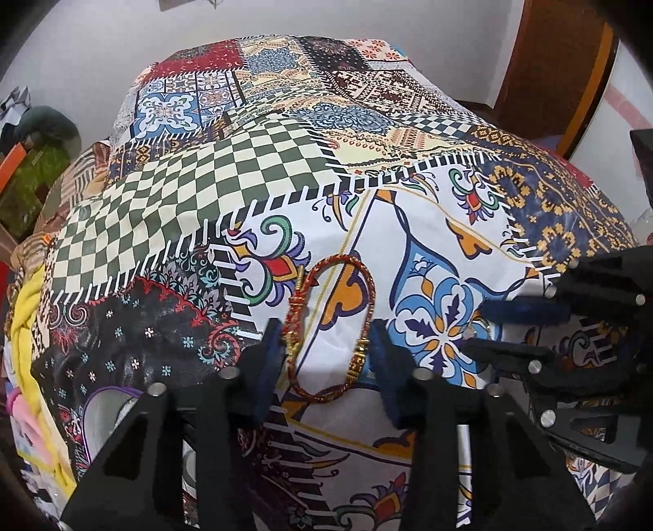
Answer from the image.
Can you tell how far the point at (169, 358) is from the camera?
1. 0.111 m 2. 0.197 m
1.
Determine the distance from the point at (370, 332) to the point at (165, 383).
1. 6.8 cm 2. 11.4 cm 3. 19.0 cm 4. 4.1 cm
2.
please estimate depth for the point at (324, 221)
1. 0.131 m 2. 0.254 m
1.
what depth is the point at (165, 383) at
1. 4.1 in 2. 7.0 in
1.
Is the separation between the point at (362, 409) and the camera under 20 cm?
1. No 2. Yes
2.
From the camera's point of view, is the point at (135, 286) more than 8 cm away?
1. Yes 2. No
1.
